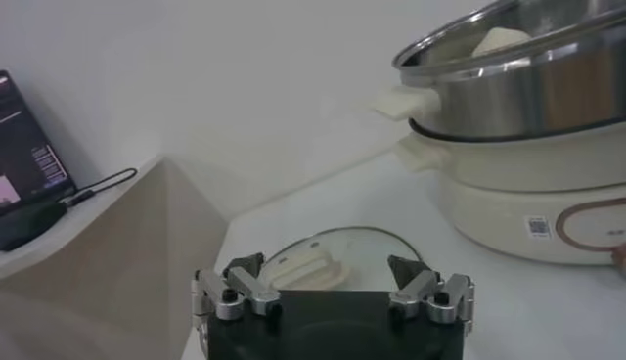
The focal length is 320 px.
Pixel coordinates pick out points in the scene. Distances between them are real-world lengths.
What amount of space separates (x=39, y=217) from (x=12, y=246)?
0.147 ft

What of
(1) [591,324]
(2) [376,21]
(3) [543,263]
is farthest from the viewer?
(2) [376,21]

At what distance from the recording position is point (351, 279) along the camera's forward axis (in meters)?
0.414

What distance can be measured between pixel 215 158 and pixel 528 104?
58.4 cm

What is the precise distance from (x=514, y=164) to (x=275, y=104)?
468 millimetres

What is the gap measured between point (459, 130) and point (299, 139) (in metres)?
0.418

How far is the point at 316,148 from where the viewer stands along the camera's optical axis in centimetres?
68.5

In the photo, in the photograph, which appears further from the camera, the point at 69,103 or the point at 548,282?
the point at 69,103

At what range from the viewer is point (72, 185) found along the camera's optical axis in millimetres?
636

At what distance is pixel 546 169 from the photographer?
0.263 m

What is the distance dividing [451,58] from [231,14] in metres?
0.392

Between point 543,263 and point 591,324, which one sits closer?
point 591,324

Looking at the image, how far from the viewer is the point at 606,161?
24.1cm

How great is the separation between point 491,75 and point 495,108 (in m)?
0.027

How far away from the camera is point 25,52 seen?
590 millimetres

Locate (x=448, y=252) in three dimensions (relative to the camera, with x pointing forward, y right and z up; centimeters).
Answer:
(38.7, 16.2, -8.6)

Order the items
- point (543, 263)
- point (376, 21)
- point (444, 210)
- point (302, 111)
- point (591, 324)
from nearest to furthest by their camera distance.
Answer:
1. point (591, 324)
2. point (543, 263)
3. point (444, 210)
4. point (376, 21)
5. point (302, 111)

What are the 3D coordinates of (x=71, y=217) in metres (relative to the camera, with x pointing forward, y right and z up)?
(0.459, -0.350, -0.052)

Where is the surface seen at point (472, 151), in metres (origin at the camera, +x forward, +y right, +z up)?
(0.294, 0.146, 0.028)

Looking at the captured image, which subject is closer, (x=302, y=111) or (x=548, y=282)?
(x=548, y=282)

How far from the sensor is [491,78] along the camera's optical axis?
24.7 centimetres

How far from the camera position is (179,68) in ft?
2.009

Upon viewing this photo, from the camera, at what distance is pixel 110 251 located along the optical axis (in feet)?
2.502
